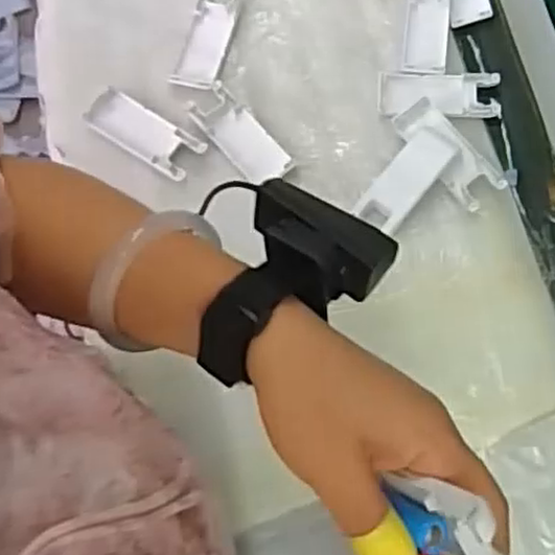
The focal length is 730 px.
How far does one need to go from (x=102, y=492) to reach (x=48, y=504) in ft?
0.086

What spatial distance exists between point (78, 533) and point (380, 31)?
485mm

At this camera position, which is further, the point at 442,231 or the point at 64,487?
the point at 442,231

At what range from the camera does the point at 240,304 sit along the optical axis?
325mm

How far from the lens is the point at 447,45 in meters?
0.611

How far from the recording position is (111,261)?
0.367 m

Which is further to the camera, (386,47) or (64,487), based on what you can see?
(386,47)

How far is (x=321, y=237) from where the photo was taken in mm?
342

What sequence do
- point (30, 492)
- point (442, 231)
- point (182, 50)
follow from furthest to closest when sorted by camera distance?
point (182, 50), point (442, 231), point (30, 492)

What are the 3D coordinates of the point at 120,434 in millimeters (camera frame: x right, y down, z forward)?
(-61, 61, 326)

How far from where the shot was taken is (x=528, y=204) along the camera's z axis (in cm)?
58.3

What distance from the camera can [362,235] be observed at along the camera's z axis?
348 mm

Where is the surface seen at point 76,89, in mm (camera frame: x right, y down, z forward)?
(-171, -165, 649)

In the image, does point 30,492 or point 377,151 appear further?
point 377,151

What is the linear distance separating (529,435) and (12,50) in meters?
0.781

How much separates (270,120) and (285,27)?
0.091 metres

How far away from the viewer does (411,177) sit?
1.919 ft

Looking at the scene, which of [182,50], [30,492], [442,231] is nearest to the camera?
[30,492]

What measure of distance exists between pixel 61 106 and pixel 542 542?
1.694 feet

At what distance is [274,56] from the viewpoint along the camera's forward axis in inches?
25.17

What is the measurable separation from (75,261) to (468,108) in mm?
360

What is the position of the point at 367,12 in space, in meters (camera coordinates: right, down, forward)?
(0.080, -0.240, 0.632)

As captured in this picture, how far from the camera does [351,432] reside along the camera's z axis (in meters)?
0.296
